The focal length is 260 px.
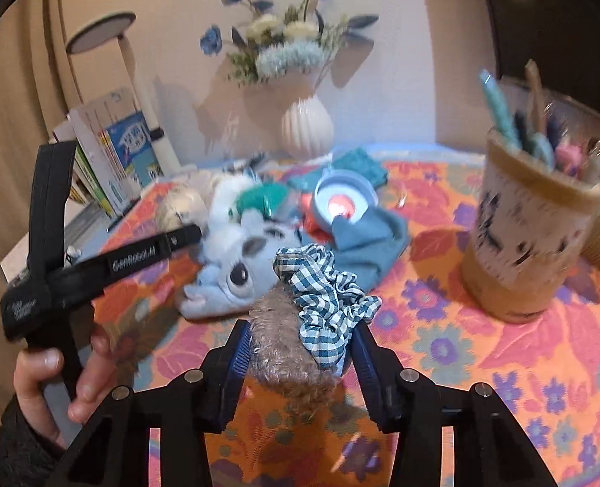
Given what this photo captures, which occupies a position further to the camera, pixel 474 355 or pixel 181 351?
pixel 181 351

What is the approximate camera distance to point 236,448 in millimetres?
123

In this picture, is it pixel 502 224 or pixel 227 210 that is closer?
pixel 502 224

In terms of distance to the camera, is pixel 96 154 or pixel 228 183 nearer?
pixel 228 183

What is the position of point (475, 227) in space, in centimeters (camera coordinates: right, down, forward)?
(13.1, -1.4, 16.0)

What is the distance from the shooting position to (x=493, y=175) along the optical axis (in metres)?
0.12

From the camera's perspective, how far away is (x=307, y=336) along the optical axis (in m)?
0.10

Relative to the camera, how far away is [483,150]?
1.305 feet

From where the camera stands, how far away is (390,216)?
23.1 cm

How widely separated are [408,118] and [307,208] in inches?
13.24

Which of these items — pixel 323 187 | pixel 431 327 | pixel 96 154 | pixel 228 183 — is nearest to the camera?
pixel 431 327

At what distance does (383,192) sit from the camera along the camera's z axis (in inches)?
12.47

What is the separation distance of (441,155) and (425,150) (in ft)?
0.13

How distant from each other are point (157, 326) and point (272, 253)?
0.472 feet

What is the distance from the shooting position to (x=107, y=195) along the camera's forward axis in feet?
1.58

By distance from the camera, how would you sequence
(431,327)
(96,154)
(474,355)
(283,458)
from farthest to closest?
(96,154)
(431,327)
(474,355)
(283,458)

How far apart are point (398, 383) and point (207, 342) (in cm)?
17.1

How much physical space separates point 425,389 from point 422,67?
0.52m

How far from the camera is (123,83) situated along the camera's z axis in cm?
45.1

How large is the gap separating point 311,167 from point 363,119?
6.62 inches

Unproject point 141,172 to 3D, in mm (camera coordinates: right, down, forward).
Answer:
(-406, -190, 556)

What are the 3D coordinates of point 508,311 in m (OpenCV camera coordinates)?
(0.157, 0.048, 0.140)

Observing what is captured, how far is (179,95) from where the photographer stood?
49.9 cm
